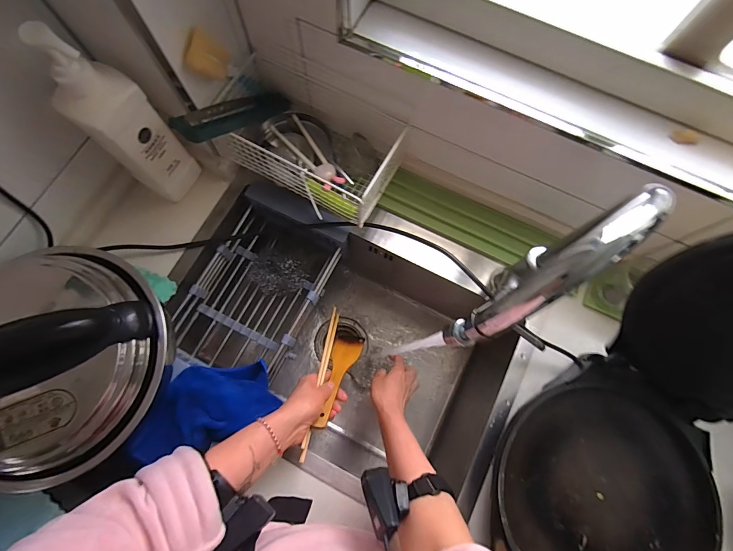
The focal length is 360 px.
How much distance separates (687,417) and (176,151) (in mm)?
825

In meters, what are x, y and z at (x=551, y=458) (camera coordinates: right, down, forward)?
(0.247, 0.245, 0.480)

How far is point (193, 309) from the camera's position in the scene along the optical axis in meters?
0.632

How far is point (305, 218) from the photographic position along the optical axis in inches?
24.31

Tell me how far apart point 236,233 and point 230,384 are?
10.59 inches

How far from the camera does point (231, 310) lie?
2.171ft

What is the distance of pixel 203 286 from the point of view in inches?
24.53

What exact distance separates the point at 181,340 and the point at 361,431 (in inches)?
15.22

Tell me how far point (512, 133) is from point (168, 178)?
0.581m

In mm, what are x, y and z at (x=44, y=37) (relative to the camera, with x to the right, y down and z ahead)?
(-323, -239, 360)

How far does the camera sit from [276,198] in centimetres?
63.3

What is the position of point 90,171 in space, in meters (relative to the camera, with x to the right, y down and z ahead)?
(-0.429, -0.161, 0.558)

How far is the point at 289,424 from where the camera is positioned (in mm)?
450

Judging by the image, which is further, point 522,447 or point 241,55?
point 241,55

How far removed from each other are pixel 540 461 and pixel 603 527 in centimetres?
10.8

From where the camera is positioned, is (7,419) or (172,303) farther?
(172,303)

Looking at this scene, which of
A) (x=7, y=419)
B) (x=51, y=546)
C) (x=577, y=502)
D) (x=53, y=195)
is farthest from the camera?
(x=53, y=195)

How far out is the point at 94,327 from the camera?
16.28 inches

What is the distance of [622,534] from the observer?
462 mm

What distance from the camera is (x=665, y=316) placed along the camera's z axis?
16.76 inches

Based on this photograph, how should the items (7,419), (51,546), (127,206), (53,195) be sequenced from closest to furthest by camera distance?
(51,546) → (7,419) → (53,195) → (127,206)

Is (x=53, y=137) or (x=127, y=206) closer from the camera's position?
(x=53, y=137)

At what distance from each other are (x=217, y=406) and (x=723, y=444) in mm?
789
